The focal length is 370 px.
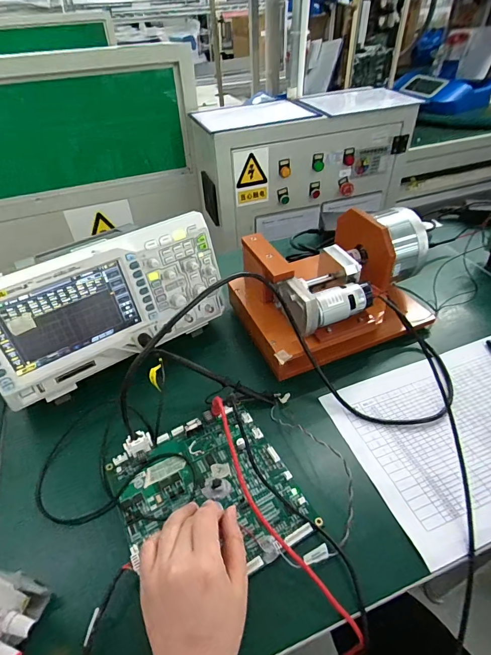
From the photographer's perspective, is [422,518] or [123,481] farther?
[123,481]

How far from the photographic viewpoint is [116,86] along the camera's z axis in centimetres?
212.8

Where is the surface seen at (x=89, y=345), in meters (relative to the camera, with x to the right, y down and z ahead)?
(-0.201, 0.024, 0.477)

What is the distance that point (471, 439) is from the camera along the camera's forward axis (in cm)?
42.8

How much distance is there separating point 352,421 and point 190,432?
0.201 m

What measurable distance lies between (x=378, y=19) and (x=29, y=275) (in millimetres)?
1821

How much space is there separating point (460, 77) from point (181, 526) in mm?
2501

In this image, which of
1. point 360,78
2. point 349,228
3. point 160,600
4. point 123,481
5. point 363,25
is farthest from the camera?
point 360,78

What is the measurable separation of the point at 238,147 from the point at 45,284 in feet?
2.464

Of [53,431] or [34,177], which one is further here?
[34,177]

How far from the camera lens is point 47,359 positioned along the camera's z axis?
45.2 cm

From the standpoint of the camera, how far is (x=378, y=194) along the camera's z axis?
1.233 m

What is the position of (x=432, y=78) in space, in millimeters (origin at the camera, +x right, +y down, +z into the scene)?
(1057, -1406, 2087)

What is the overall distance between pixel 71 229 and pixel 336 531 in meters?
1.239

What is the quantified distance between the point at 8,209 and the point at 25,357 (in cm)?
97.2

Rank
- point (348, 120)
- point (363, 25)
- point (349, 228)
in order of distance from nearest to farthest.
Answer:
point (349, 228) < point (348, 120) < point (363, 25)

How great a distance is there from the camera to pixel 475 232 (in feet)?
2.251

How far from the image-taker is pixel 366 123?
106.3 cm

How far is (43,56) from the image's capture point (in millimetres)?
1039

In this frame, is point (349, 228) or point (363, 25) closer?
point (349, 228)

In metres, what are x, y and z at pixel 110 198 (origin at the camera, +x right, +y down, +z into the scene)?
(-0.458, -0.438, 1.261)

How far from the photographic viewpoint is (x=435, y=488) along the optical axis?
39.1 cm

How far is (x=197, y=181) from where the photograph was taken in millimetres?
1277
